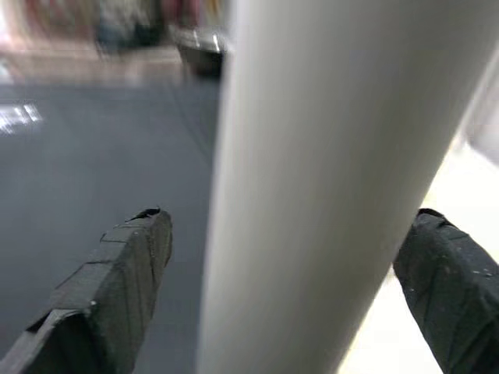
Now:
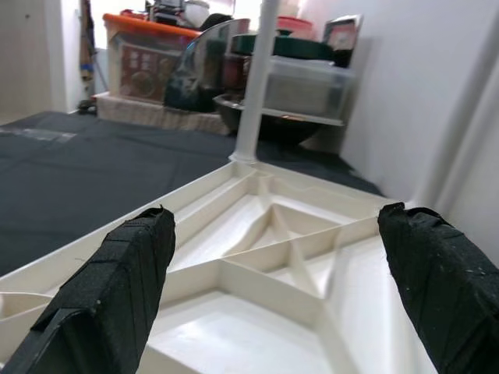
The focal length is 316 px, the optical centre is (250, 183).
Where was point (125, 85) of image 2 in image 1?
[32, 21]
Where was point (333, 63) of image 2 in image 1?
out of view
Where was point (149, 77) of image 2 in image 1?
[64, 5]
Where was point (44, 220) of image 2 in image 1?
hidden
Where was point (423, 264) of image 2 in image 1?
on the gripper
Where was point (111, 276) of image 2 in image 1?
on the gripper
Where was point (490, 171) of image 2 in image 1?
out of view
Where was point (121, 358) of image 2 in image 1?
on the gripper
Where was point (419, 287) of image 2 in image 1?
on the gripper
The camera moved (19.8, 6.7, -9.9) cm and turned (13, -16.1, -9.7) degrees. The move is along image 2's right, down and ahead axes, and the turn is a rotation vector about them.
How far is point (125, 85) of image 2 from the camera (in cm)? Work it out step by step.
In image 1: (32, 21)
Lens distortion: small
Corrected for the turn = (32, 21) rotated by (-13, 16.1, 9.7) degrees = (174, 96)
Parallax in x = 174 - 125 = 49 px
Pixels from centre = 174 - 250 = -76 px
Depth = (focal length × move right - pixels from centre × move ahead) / parallax = (316 × 19.8 - (-76) × (-9.9)) / 49 = (6256.8 - 752.4) / 49 = 5504.4 / 49 = 112.3 cm
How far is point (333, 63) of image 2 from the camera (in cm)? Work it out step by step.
In image 1: out of view, so can't triangulate
Depth by eye ≈ 86.1 cm
